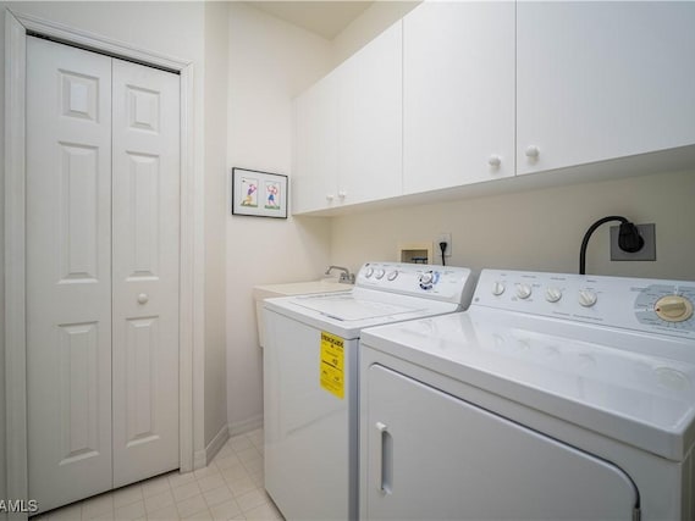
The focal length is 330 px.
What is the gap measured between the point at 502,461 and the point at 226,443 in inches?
74.1

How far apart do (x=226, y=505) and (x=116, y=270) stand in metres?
1.23

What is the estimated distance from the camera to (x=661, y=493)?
458mm

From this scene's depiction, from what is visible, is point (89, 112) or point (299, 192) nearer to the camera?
point (89, 112)

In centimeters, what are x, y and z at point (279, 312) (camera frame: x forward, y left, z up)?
(136, 29, -22)

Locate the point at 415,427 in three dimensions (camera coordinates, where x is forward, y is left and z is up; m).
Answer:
(0.80, -0.17, -0.41)

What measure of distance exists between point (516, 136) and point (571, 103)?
0.16m

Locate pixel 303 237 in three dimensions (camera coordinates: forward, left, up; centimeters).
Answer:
(236, 32, 17)

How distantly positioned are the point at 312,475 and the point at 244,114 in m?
2.03

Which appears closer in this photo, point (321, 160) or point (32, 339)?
point (32, 339)

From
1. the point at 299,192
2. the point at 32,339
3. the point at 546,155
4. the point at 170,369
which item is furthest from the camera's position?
the point at 299,192

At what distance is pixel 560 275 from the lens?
106 centimetres

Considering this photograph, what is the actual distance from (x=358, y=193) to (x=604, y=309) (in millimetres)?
1117

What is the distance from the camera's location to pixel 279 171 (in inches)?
88.6

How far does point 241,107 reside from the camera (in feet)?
6.85

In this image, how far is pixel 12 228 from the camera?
4.38 ft

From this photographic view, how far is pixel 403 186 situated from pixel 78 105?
1528 mm

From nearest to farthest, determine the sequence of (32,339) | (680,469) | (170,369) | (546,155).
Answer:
(680,469)
(546,155)
(32,339)
(170,369)

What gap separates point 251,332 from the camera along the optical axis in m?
2.13

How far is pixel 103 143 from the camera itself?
1.53 metres

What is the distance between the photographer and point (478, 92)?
3.72 feet

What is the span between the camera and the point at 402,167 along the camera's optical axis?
56.1 inches
